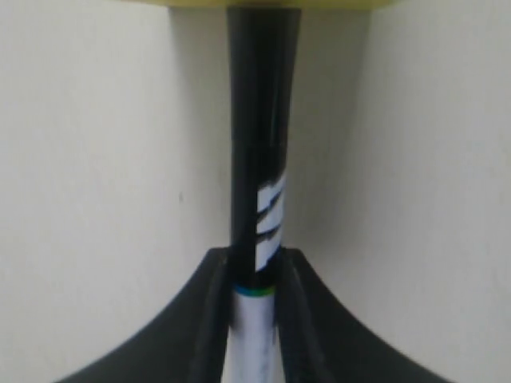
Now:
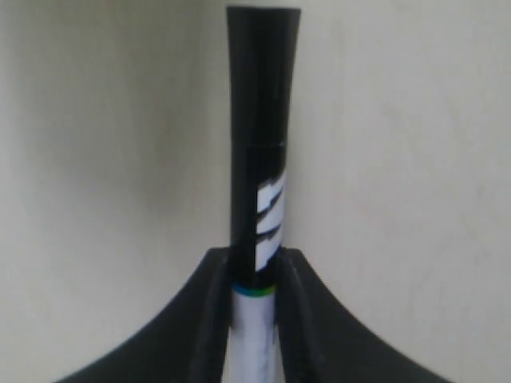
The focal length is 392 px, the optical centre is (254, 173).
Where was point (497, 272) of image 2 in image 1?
out of view
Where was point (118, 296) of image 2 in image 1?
out of view
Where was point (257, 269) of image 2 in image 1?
moved
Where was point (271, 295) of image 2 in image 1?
moved
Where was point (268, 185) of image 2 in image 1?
moved
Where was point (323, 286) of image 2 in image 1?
on the gripper
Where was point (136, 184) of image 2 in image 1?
out of view
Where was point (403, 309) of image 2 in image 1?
out of view
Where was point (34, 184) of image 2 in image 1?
out of view
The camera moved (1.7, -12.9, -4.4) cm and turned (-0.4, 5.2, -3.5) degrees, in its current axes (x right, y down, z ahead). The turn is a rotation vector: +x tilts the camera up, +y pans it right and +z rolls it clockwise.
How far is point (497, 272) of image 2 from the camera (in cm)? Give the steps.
Same point in image 1: out of view, so can't triangulate
Depth ≈ 13.4 cm
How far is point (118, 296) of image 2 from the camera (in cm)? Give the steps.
Same point in image 1: out of view, so can't triangulate
Depth ≈ 15.3 cm
